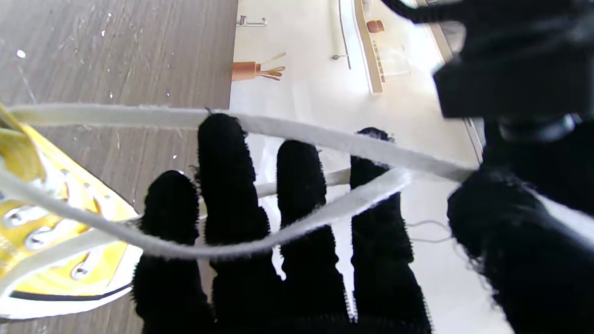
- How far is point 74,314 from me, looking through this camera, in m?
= 0.197
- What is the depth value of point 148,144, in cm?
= 31.9
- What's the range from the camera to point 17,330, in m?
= 0.155
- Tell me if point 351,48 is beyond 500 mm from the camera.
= yep
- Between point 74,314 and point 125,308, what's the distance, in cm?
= 6.5
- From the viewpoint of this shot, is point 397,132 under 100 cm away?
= yep
